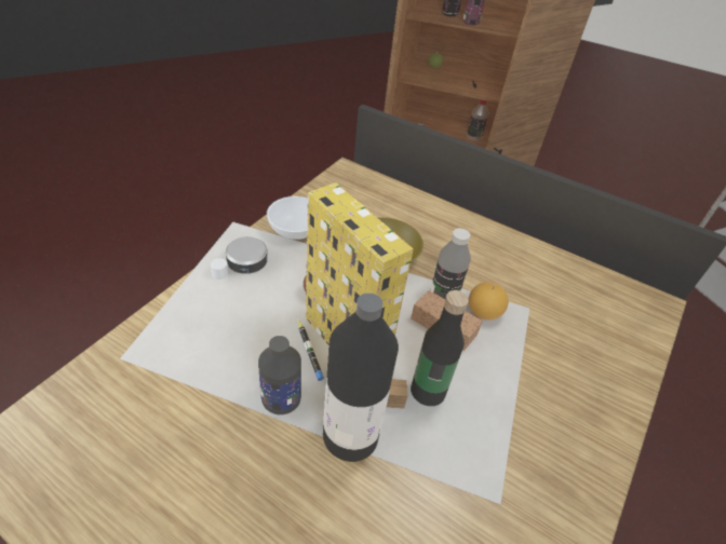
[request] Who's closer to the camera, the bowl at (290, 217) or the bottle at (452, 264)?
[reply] the bottle
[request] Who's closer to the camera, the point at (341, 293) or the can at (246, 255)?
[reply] the point at (341, 293)
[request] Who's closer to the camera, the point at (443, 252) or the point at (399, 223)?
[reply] the point at (443, 252)
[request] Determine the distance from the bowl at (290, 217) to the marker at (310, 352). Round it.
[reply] 38 cm
